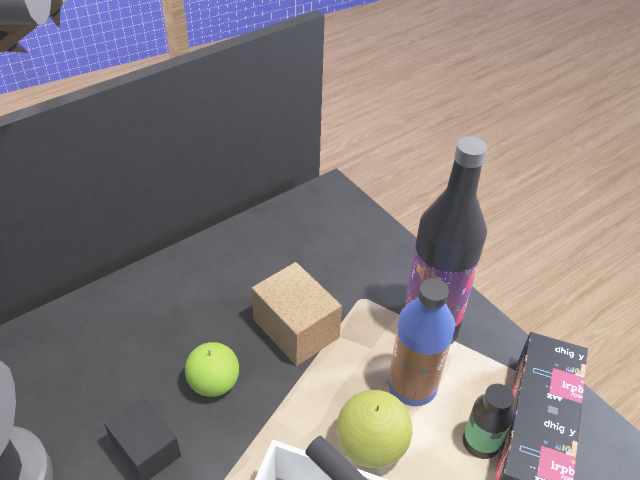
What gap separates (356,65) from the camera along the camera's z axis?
9.329 ft

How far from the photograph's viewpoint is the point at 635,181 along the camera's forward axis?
93.48 inches

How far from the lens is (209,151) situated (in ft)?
3.338

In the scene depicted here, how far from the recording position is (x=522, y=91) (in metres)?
2.741

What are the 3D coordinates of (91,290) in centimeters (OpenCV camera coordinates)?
(-31.1, 6.9, 93.7)

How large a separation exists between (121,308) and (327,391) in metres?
0.300

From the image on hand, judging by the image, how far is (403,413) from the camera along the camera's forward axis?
29.20 inches

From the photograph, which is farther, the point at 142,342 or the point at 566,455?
the point at 142,342

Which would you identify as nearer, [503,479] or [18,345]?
[503,479]

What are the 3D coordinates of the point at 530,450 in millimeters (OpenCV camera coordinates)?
(220, 220, 717)

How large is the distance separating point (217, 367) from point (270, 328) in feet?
0.340

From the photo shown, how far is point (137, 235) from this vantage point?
1031 millimetres

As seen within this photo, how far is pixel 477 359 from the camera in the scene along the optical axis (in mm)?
874

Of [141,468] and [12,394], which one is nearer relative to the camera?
[12,394]

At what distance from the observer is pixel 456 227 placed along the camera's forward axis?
2.423ft

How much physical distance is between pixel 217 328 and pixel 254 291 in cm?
8.4

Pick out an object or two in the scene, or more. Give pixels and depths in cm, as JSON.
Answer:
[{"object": "box", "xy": [296, 313], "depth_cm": 83.3}]

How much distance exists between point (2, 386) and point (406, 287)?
0.526 meters
